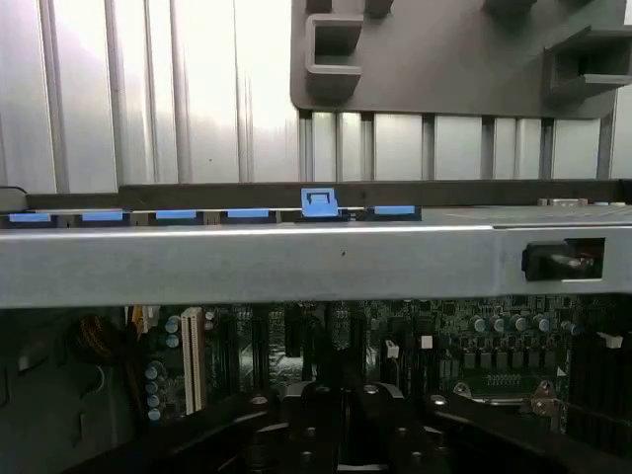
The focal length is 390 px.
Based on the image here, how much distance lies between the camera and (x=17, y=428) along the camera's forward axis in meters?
0.151

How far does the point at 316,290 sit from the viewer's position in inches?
3.51

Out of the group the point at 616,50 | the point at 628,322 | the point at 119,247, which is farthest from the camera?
the point at 628,322

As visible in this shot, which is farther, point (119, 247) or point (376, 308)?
point (376, 308)

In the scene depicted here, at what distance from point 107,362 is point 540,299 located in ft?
0.822

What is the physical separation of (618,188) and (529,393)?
143mm

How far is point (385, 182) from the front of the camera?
244mm

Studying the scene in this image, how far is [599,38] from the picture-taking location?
0.698ft

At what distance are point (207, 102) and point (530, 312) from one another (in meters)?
0.243

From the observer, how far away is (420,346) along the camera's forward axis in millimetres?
231

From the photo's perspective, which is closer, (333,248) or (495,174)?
(333,248)

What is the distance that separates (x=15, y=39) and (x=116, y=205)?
0.114 m

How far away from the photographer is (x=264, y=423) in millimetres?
96

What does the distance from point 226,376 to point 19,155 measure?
18.7 centimetres

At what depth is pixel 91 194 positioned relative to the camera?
23.7cm

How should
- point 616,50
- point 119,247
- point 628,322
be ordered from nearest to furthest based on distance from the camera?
1. point 119,247
2. point 616,50
3. point 628,322

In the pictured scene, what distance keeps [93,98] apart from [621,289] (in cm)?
27.1

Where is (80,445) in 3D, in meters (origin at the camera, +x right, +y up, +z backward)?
(-0.116, -0.101, -0.190)

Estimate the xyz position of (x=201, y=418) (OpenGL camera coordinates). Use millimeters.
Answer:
(-27, -42, -92)

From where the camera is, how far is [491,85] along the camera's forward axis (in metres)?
0.244

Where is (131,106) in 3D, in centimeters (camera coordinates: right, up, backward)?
(-11.3, 8.4, -23.8)

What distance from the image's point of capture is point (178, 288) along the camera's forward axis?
0.290 ft

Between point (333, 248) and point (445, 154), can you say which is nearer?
point (333, 248)
